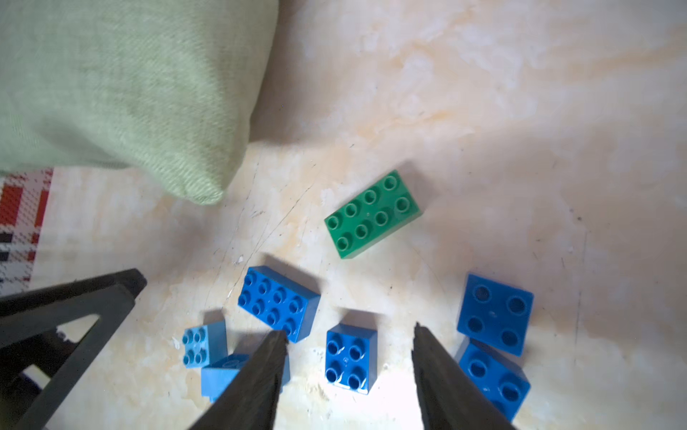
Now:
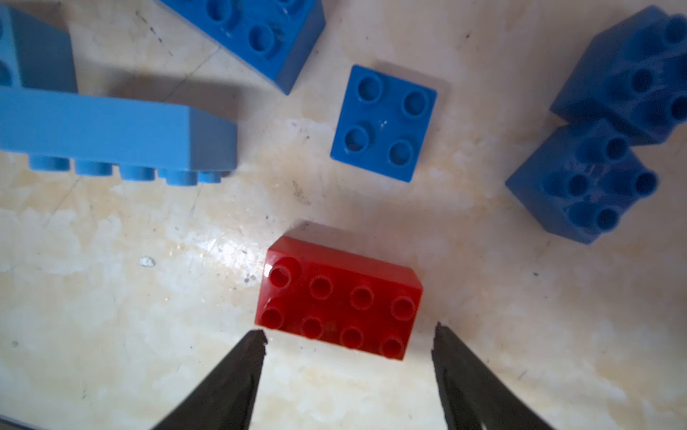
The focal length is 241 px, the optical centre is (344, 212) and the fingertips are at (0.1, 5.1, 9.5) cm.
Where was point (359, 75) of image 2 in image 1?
[327, 339]
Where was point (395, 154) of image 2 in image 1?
[351, 383]
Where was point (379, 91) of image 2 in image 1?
[337, 349]
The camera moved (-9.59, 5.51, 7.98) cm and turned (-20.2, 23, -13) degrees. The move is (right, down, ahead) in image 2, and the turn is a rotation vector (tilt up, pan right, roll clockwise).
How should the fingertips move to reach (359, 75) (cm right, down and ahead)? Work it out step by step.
Same point in image 1: (327, 339)
Lens distortion: small, but non-square pixels can throw off triangulation
Depth by eye ~ 8.4 cm
Right of the camera ~ 0.5 cm
Down from the camera ~ -4.5 cm
From the fingertips = (right, down, depth) - fingertips = (0.5, -4.5, 8.4) - (0.1, 5.1, 9.5) = (0.4, -9.6, -1.1) cm
Between the fingers? no
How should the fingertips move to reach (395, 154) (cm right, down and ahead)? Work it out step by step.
Same point in image 1: (351, 383)
Lens distortion: small
Corrected for the turn = (351, 383) rotated by (20.2, -23, 13) degrees = (229, 274)
Parallax in x = 229 - 395 = -166 px
Pixels from centre = 229 - 344 = -115 px
Depth = (focal length * move right - pixels from centre * move ahead) / parallax = (241 * (-9.59) - (-115) * 7.98) / (-166) = (-2311.19 - (-917.7)) / (-166) = -1393.49 / (-166) = 8.4 cm
Right of the camera = (x - centre x) * depth / focal length = (395 - 344) * 8.4 / 241 = 1.8 cm
Down from the camera = (y - centre y) * depth / focal length = (154 - 212) * 8.4 / 241 = -2.0 cm
From the fingertips = (right, down, depth) - fingertips = (1.8, -2.0, 8.4) - (0.1, 5.1, 9.5) = (1.7, -7.1, -1.1) cm
Between the fingers? no
